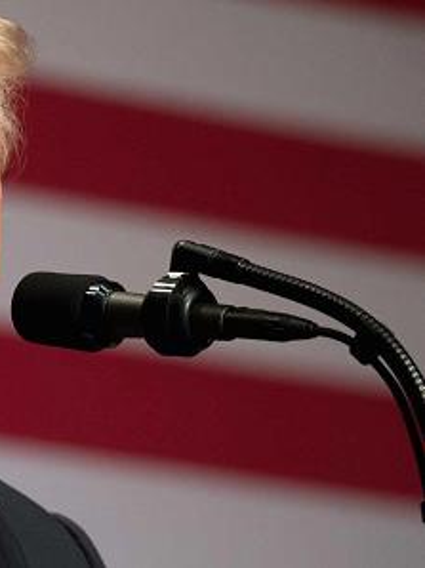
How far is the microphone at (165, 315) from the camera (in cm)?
336.9
